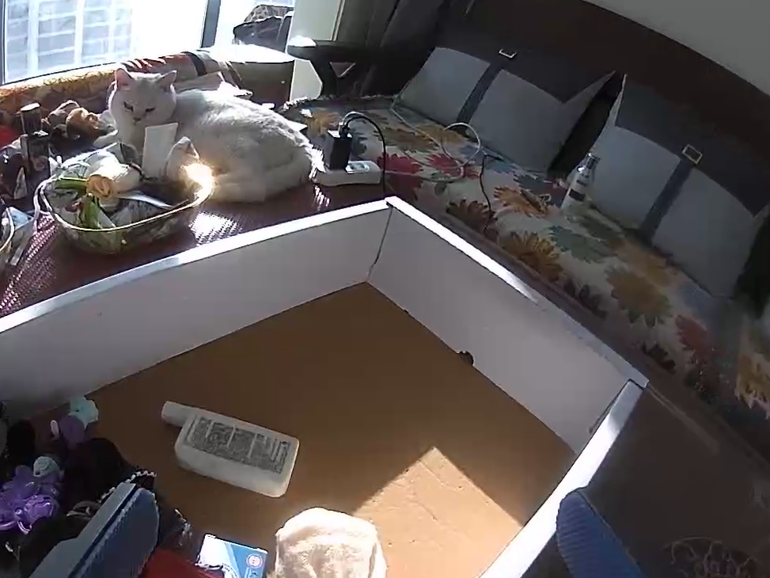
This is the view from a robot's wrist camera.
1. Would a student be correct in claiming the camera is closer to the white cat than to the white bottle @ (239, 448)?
No.
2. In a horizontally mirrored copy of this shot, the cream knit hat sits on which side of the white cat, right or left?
Left.
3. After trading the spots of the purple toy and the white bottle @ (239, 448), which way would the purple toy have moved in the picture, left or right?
Right.
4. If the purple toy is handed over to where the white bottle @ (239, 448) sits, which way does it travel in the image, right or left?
Right.
